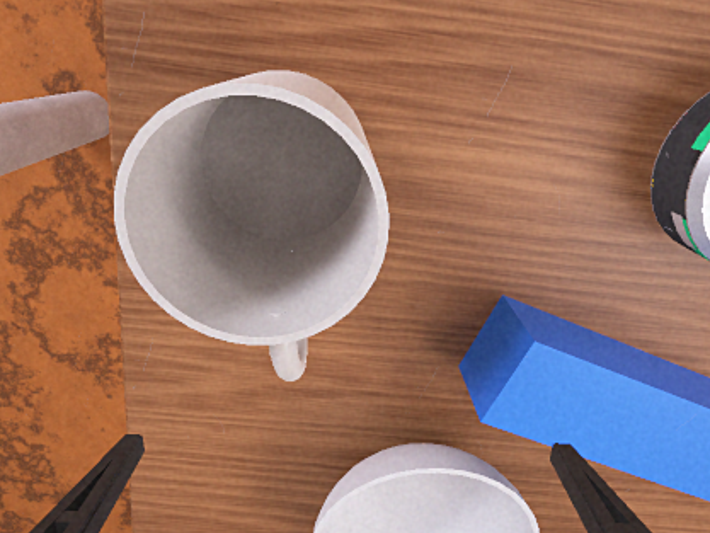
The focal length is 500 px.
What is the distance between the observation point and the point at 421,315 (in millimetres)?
269

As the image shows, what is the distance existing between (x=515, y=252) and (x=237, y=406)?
17.5 cm

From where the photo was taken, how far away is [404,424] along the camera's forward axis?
297mm

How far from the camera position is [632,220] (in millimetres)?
252

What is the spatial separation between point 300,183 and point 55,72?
0.938 metres

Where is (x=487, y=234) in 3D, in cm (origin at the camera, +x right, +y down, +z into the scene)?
(6.6, -1.6, 25.2)

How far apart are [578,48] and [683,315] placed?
0.510 feet

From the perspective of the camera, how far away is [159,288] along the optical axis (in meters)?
0.155

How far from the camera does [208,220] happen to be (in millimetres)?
217

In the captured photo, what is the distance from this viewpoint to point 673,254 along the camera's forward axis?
26.1 cm

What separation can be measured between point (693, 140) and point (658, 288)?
85mm

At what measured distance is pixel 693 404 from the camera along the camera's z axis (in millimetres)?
240

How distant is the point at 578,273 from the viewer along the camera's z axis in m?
0.263

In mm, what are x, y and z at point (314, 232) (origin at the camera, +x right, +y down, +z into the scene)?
(-20, -16, 244)
